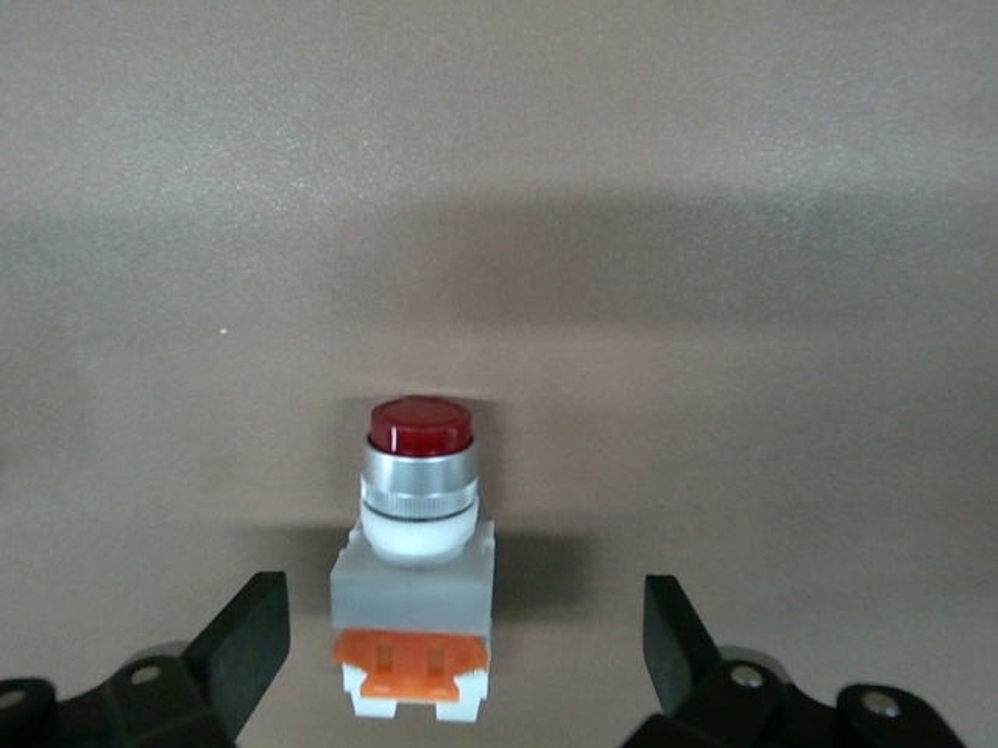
Up or down in the image to point at the red button?
Answer:
Up
Which way, and how far, should the hand shift sideways to be centered on the red button, in millimetres?
Answer:
Left 9 millimeters
Tell me the distance between the camera and the red button. Give it in millimetres.
Answer:
134 millimeters
